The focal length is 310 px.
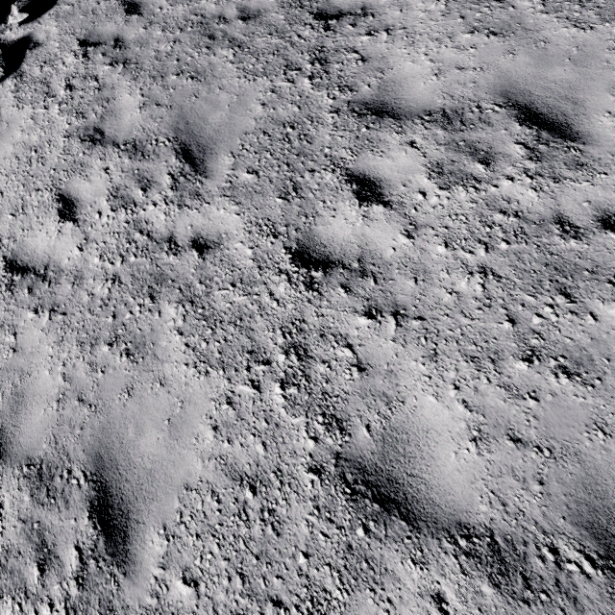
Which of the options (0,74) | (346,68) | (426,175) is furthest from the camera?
(0,74)

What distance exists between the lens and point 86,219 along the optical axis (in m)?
4.20

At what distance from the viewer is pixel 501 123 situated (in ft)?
11.0

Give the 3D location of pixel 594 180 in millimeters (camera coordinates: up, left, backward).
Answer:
(1203, -2711, -2906)

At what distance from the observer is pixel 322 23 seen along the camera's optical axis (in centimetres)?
466

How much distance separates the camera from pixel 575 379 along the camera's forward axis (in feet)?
7.82

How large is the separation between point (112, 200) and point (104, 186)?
0.32m

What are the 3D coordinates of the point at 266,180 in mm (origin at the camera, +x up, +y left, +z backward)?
(1572, 504, -3797)

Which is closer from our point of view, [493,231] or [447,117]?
[493,231]

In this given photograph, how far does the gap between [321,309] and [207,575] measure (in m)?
2.44

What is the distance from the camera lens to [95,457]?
3055mm

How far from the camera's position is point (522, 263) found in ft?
9.20

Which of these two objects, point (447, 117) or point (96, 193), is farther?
point (96, 193)

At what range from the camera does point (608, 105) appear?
124 inches

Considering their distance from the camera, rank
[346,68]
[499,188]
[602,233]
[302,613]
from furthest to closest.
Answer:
[346,68]
[499,188]
[602,233]
[302,613]

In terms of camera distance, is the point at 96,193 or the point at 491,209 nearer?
the point at 491,209

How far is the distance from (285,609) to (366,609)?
0.61 meters

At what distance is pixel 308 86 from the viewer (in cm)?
425

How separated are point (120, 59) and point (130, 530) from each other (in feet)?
22.0

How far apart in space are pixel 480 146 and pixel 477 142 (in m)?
0.07

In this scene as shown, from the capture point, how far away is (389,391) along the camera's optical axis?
2.67 metres

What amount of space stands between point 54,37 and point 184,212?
518 cm

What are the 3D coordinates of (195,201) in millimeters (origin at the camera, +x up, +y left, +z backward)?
(1343, 1416, -3889)
